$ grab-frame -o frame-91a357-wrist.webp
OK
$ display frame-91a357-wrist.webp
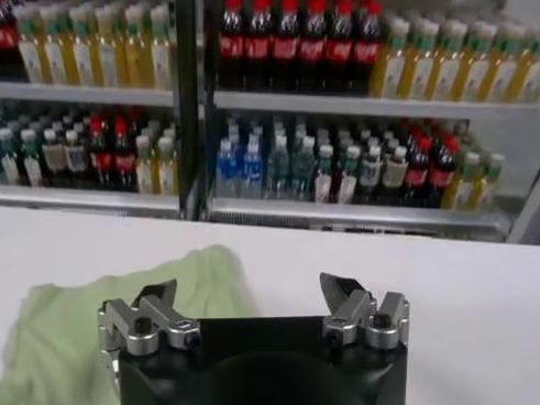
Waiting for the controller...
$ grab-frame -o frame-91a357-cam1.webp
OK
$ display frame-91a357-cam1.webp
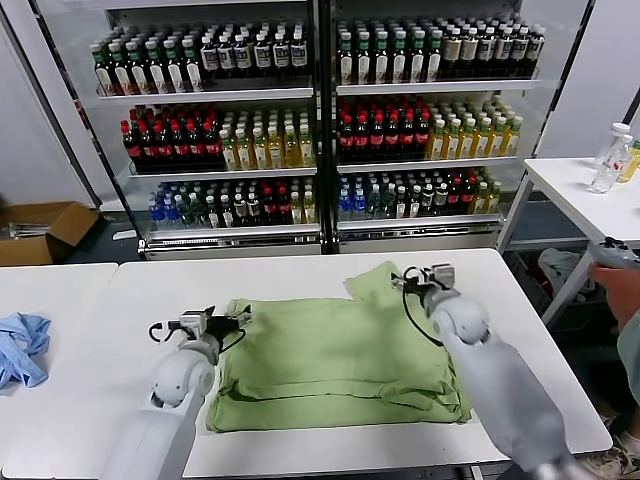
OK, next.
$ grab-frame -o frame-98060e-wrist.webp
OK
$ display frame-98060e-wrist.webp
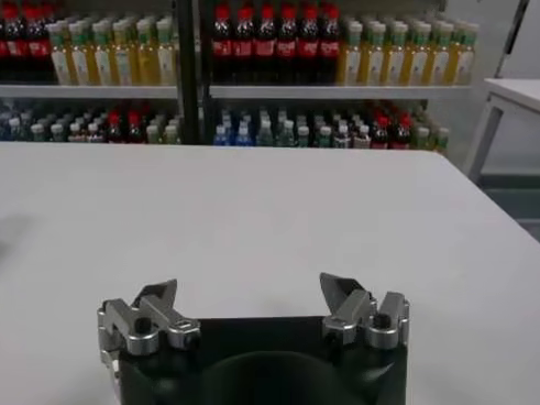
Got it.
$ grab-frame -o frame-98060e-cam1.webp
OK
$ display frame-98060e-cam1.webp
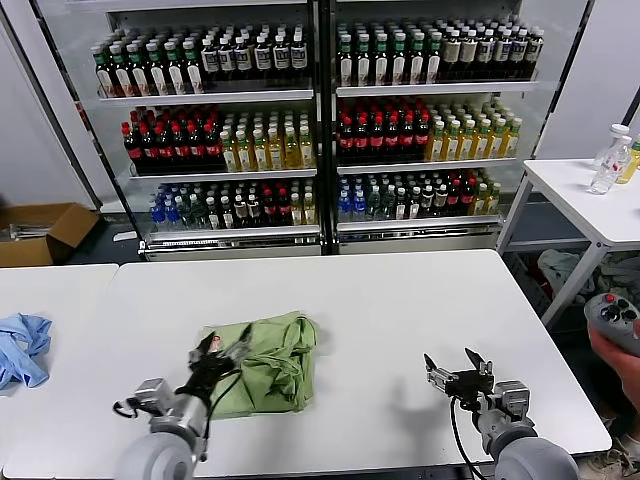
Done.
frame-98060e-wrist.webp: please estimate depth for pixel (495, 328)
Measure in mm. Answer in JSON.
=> {"result_mm": 308}
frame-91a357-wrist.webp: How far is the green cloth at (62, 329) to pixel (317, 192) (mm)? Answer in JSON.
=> {"result_mm": 937}
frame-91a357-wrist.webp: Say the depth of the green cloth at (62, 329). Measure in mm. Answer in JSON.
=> {"result_mm": 247}
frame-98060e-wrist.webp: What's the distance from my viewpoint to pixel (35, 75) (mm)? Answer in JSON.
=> {"result_mm": 1201}
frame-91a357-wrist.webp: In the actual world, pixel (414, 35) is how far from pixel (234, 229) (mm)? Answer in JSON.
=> {"result_mm": 851}
